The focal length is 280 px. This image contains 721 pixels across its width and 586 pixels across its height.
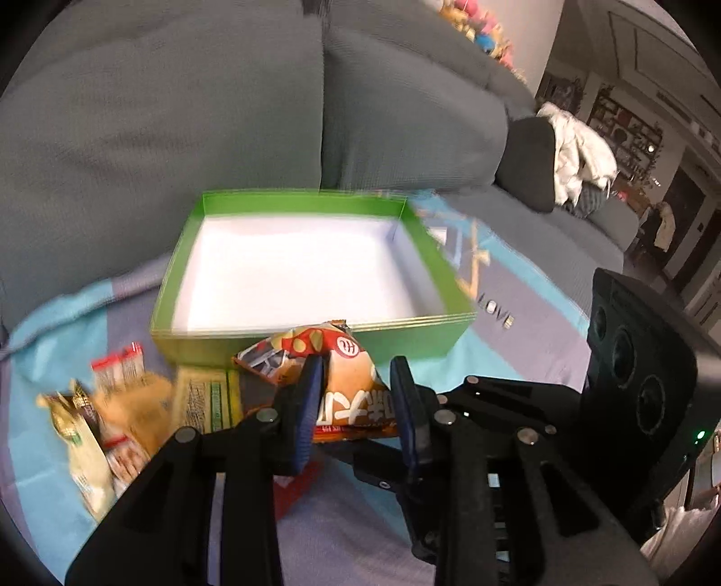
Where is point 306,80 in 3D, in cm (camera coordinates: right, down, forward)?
(-7.7, -30.2, 29.9)

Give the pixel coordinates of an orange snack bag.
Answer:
[343,388]

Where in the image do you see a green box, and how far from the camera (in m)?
(406, 341), 0.234 m

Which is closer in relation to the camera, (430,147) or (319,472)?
(319,472)

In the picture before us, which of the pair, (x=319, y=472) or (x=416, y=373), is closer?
(x=319, y=472)

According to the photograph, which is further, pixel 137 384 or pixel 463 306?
pixel 463 306

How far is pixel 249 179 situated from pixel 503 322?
39.6 centimetres

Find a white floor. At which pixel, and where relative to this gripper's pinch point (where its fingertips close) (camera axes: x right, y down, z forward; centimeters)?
(293, 275), offset (-8.0, -5.8, 19.1)

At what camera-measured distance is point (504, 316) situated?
35.7 centimetres

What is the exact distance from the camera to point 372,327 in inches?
8.21

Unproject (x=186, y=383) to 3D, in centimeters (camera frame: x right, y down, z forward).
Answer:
(-13.6, 6.9, 17.8)

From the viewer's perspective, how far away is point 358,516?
0.161m

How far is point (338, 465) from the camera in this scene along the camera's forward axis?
18.8cm

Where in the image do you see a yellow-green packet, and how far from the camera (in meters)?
(205, 397), 0.172 meters

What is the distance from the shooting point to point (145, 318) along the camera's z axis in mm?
248

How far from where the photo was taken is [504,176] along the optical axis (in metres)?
0.815

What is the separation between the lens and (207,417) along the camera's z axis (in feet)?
0.505

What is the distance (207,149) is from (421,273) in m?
0.296

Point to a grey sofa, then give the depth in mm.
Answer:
[180,113], 206 mm

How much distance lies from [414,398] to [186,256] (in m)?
0.271

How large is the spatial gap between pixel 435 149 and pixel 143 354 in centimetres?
61.4

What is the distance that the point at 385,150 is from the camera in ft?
1.483
